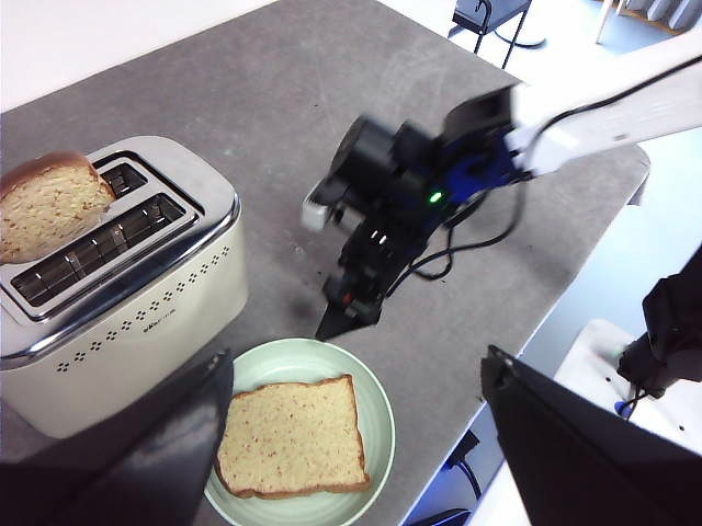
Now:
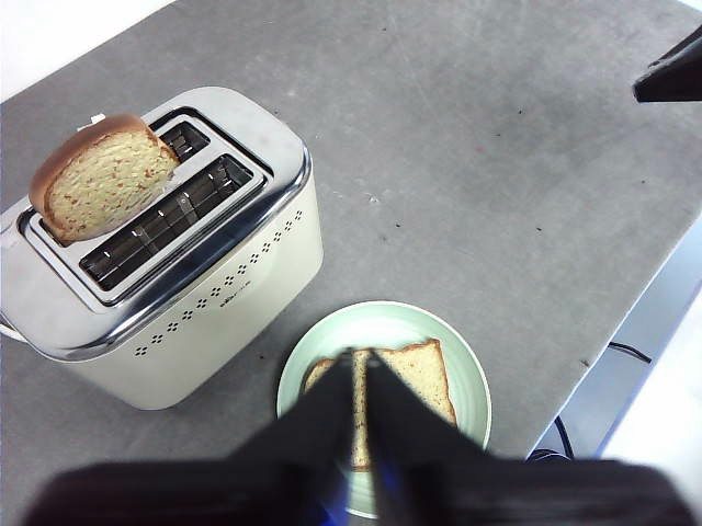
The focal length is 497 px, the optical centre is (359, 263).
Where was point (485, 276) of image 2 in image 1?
[395, 320]
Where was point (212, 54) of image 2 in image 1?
[154, 112]
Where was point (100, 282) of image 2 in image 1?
[28, 301]
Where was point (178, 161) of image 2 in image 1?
[115, 197]
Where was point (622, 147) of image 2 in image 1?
[514, 216]
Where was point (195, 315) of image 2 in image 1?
[119, 336]
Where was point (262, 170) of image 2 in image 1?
[194, 209]
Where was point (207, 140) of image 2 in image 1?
[145, 181]
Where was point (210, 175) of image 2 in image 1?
[144, 211]
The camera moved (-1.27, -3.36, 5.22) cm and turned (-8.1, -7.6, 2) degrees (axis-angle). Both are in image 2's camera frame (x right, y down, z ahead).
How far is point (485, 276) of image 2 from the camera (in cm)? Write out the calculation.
Same point in image 1: (395, 320)
Lens distortion: small
With the camera's turn undone = (395, 320) rotated by (8.1, 7.6, -2) degrees = (463, 247)
Shift in y = 247 − 276 = -29 px
Pixels from centre = 247 − 263 = -16 px
Depth = (focal length × move down − pixels from centre × move ahead) / shift = (497 × (-3.36) − (-16) × 5.22) / (-29) = (-1669.92 − (-83.52)) / (-29) = -1586.4 / (-29) = 54.7 cm
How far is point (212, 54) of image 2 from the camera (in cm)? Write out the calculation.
Same point in image 1: (154, 112)
Lens distortion: small
With the camera's turn undone = (154, 112) rotated by (8.1, 7.6, -2) degrees = (213, 47)
Shift in y = 47 − 54 = -7 px, too small to triangulate
Depth by eye ≈ 72.6 cm
